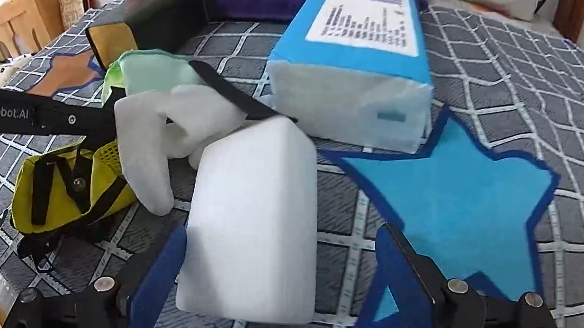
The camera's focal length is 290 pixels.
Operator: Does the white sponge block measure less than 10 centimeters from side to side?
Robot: yes
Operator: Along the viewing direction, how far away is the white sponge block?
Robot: 9.9 centimeters
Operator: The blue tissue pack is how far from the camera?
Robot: 13.9 centimeters
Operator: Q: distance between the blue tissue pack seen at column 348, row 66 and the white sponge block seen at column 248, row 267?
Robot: 10.3 centimeters
